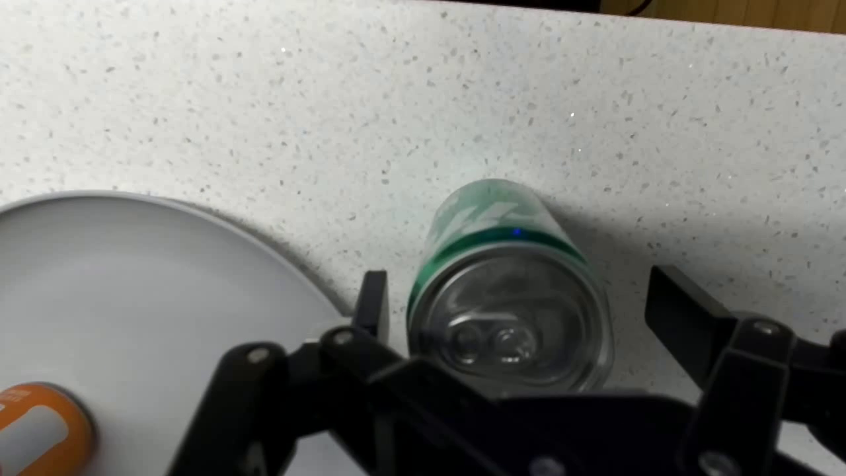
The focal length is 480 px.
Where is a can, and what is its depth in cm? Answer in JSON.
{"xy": [509, 315], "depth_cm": 12.5}
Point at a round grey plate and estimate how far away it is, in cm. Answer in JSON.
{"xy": [142, 286], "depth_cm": 23.8}
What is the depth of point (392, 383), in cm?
9.0
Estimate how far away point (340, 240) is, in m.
0.231
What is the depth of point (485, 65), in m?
0.209
